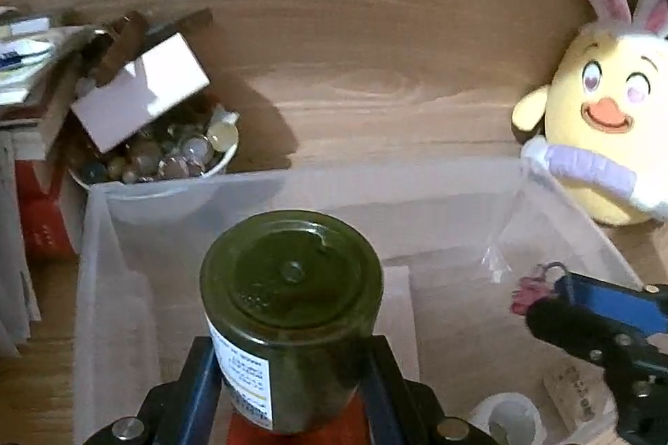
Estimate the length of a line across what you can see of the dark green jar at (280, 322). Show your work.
True size ~ 3.9 cm
Endpoints: (213, 340), (381, 297)
Size in pixels = sqrt((381 - 213)**2 + (340 - 297)**2) = 173 px
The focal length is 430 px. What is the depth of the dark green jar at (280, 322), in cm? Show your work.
Depth = focal length * true size / size in pixels = 430 * 3.9 / 173 = 9.7 cm
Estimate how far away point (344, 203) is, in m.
0.219
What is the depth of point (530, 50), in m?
0.325
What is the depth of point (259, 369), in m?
0.093
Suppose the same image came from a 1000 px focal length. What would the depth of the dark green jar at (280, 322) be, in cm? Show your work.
Depth = focal length * true size / size in pixels = 1000 * 3.9 / 173 = 22.5 cm
